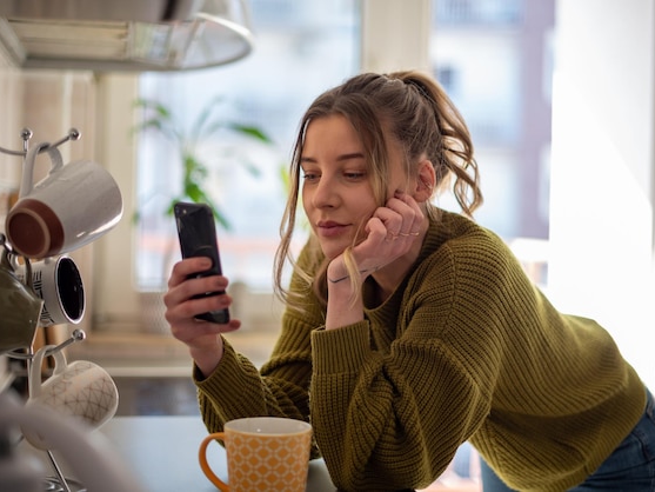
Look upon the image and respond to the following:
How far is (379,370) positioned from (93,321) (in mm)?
1689

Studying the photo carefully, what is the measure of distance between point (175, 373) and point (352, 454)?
109cm

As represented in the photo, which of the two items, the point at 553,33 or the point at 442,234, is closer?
the point at 442,234

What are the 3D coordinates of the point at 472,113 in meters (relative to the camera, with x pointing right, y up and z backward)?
(0.49, 0.45, -2.85)

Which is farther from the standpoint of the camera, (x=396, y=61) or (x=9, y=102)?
(x=396, y=61)

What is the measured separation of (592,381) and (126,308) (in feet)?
5.29

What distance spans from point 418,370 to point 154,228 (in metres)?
1.73

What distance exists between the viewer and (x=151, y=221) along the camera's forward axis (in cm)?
261

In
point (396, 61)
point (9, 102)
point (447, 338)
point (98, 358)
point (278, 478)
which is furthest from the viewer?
point (396, 61)

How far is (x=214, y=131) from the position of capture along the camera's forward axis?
8.37 ft

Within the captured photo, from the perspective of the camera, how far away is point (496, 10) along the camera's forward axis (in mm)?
2854

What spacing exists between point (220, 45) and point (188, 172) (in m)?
0.97

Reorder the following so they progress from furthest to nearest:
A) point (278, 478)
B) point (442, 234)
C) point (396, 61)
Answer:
point (396, 61) → point (442, 234) → point (278, 478)

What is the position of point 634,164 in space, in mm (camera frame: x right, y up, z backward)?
(910, 242, -2506)

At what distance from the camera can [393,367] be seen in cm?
104

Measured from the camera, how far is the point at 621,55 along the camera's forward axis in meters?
2.53

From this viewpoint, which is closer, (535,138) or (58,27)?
(58,27)

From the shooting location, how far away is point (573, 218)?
264cm

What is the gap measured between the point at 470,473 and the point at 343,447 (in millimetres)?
2507

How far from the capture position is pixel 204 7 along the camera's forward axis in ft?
4.01

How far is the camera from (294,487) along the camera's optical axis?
0.88 metres

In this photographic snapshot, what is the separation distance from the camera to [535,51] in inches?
114

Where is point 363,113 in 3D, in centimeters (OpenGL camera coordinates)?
(5, 18, -116)
